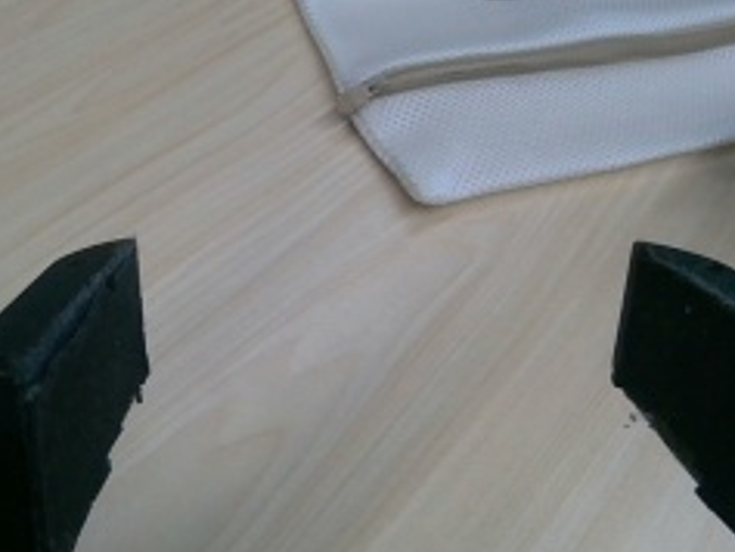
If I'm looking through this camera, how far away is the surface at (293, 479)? 0.235 m
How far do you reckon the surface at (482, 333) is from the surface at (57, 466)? 0.221 m
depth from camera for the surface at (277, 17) 0.370 m
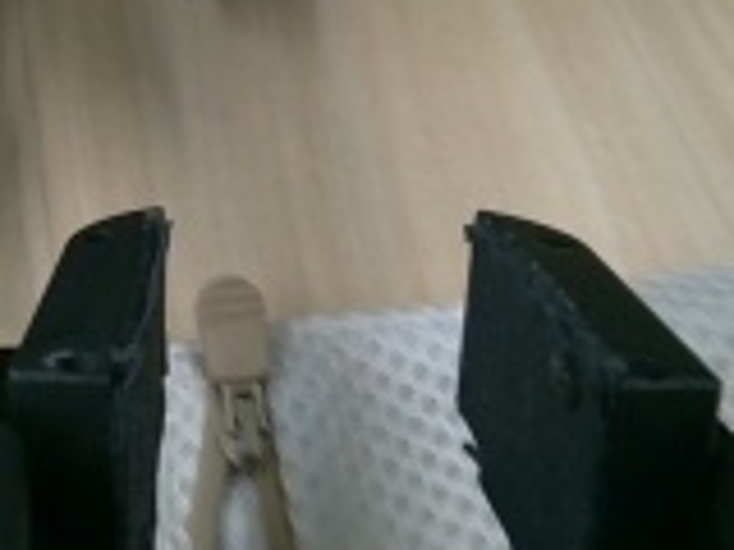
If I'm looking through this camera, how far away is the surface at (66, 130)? 0.196 m
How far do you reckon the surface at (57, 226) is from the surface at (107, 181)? 0.013 m
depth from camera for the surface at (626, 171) 0.195 m
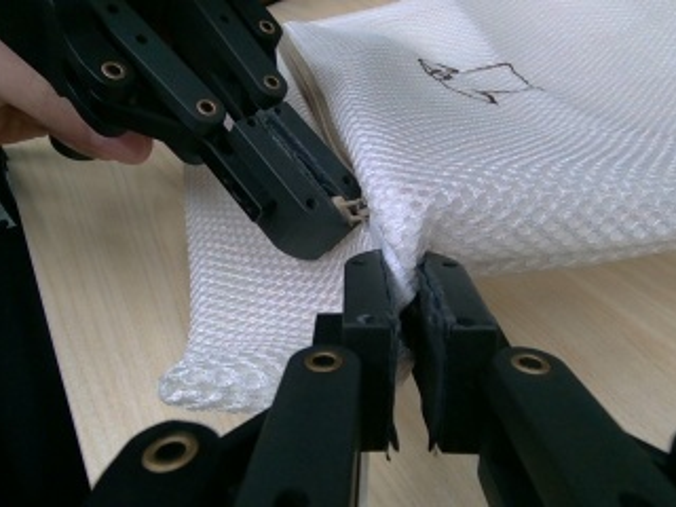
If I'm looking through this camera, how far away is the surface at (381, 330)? 0.072 m
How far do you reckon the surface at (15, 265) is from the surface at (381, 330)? 0.343 m
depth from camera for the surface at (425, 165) 0.126 m
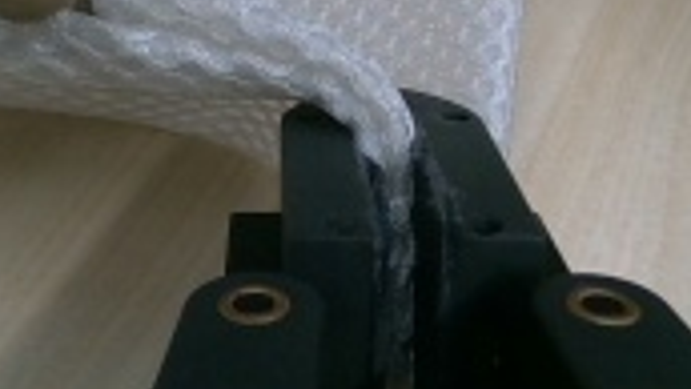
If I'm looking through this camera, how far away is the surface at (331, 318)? 0.075 m
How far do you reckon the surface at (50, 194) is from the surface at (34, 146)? 0.008 m
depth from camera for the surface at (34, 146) 0.129 m
